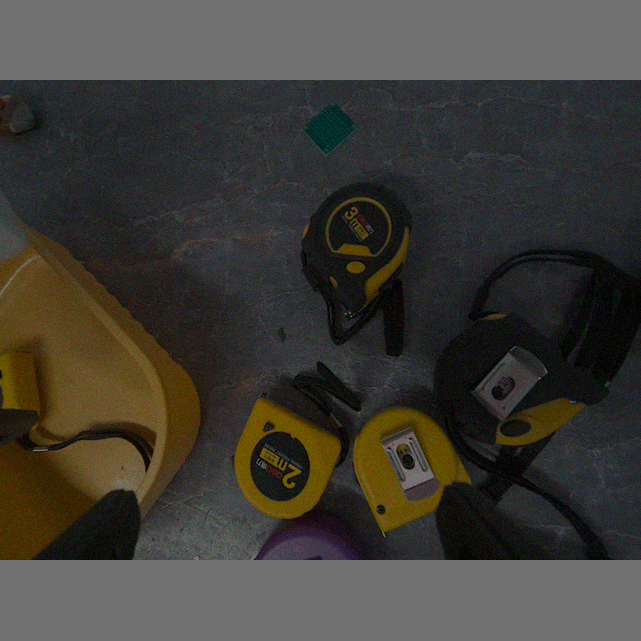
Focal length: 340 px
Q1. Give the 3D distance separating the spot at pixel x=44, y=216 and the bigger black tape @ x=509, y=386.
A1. Roughly 379mm.

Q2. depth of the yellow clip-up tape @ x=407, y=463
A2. Roughly 190mm.

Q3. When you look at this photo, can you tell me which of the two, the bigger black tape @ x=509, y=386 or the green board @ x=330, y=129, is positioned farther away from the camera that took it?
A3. The green board.

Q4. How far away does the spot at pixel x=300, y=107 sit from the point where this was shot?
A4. Roughly 262mm.

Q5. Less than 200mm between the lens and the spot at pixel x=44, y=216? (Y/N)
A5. N.

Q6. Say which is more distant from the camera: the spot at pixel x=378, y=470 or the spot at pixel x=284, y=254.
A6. The spot at pixel x=284, y=254.

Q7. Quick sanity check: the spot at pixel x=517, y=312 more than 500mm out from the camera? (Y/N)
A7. N.

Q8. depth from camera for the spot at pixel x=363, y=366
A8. Roughly 224mm.

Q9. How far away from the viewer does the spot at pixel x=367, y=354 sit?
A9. Roughly 225mm.

